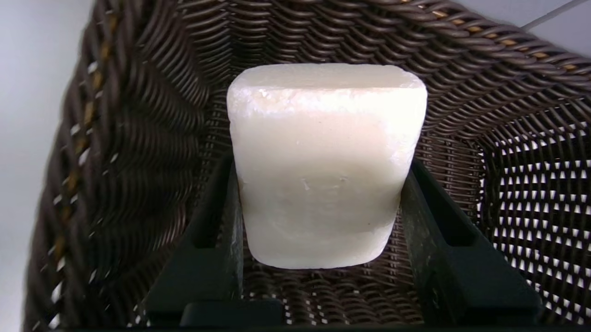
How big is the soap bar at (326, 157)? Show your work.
True size ≈ 8.5 cm
Endpoints: (326, 63), (326, 268)
Size in the image = 268 − 63 = 205 px
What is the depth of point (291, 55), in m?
0.182
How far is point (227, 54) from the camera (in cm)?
18.2
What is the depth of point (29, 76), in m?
0.191
